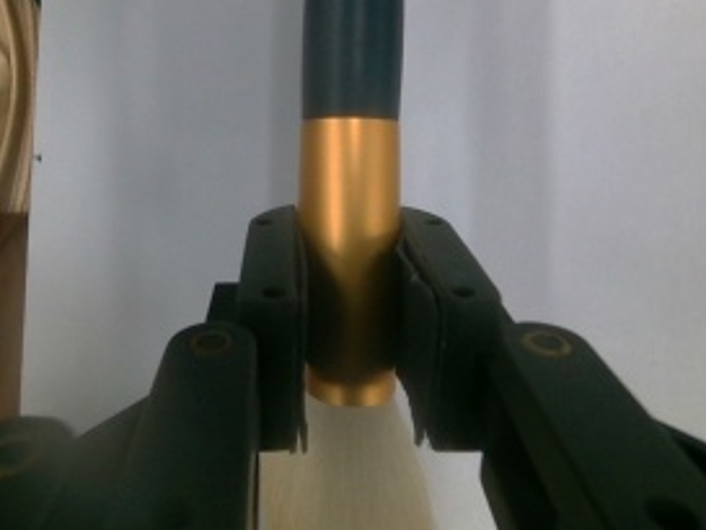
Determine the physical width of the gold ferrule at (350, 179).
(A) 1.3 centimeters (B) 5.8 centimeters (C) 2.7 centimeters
A

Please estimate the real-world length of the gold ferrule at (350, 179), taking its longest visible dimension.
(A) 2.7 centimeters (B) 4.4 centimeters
B

